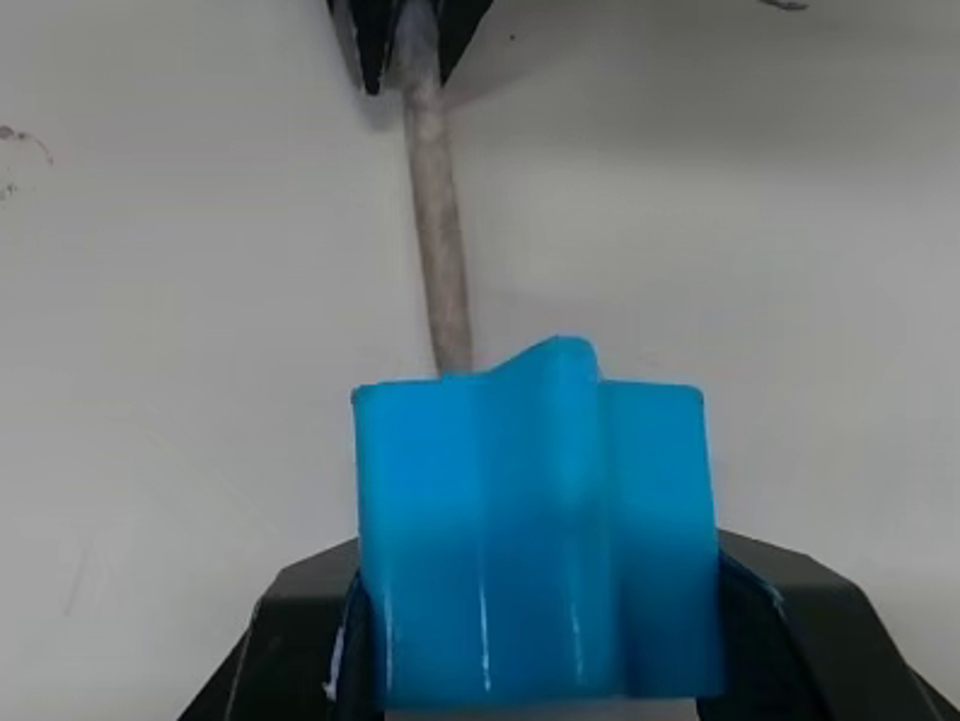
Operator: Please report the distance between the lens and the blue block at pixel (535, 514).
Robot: 0.08 m
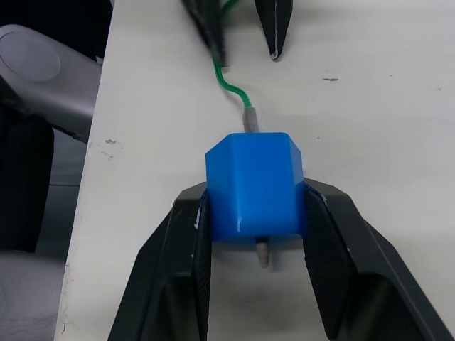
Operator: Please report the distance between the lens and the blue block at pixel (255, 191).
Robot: 0.08 m
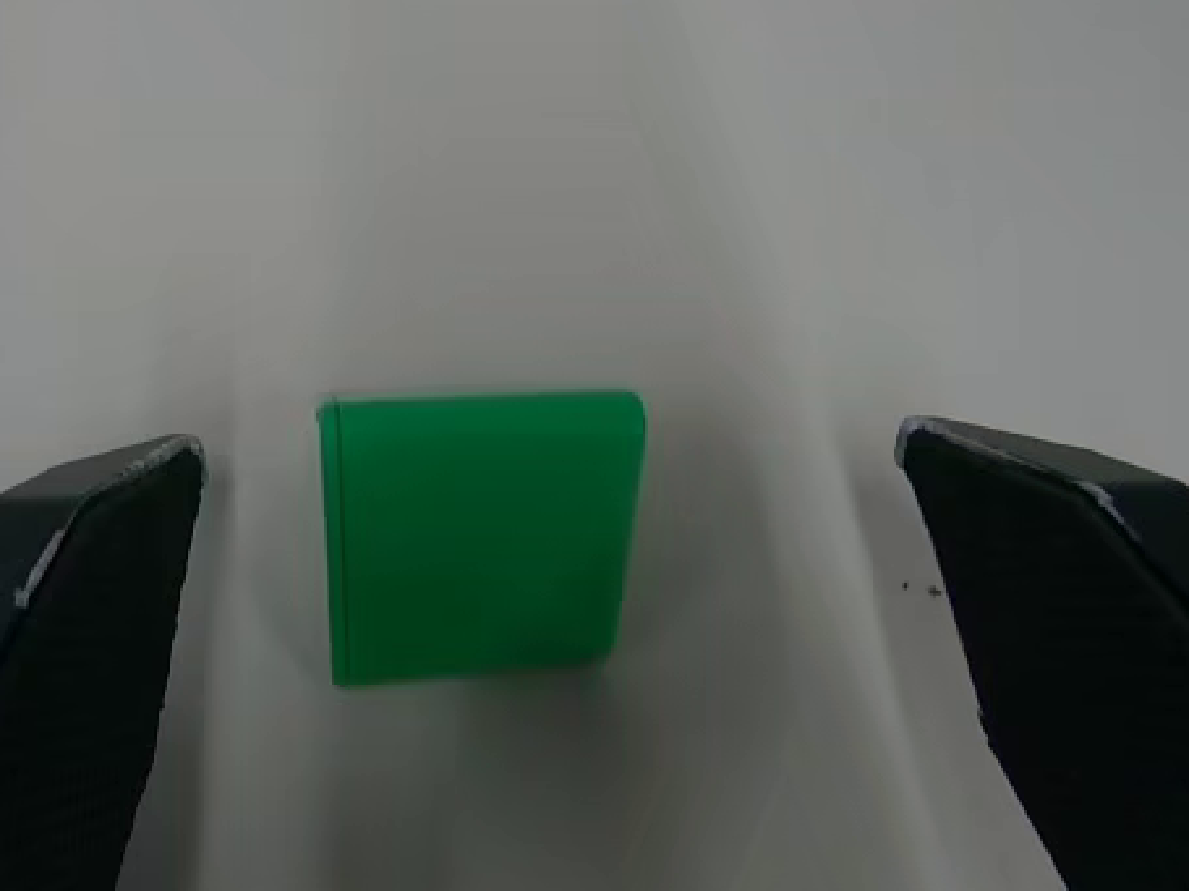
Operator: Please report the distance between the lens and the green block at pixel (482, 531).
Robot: 0.10 m
